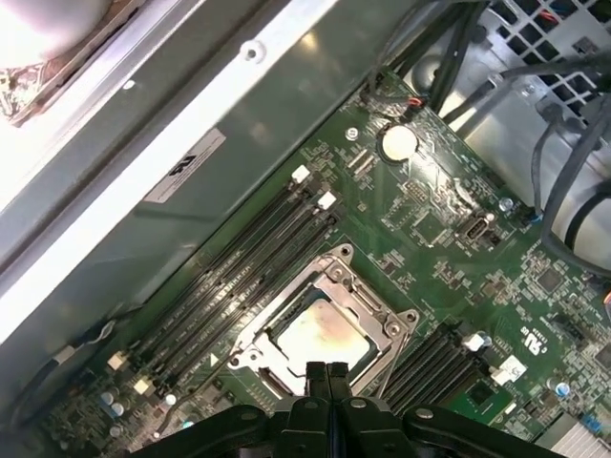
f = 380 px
- The surface at (573, 177) is how far from the camera (cm)? Roughly is fine.
- 17 centimeters
- What is the Euclidean distance between the surface at (15, 316) and the surface at (365, 239) (cm)? Roughly is fine.
- 18 centimeters
- please estimate depth for the surface at (15, 316)
Report lengths in cm. Roughly is fine.
- 8 centimeters
